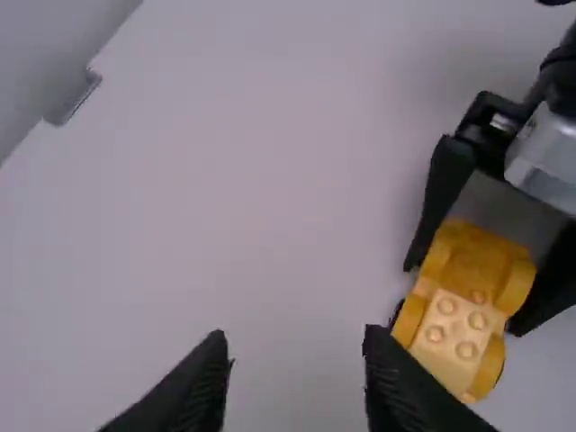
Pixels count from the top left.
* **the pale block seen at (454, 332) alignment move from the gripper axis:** 81 mm right, 59 mm down.
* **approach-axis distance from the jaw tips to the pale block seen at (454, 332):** 66 mm.
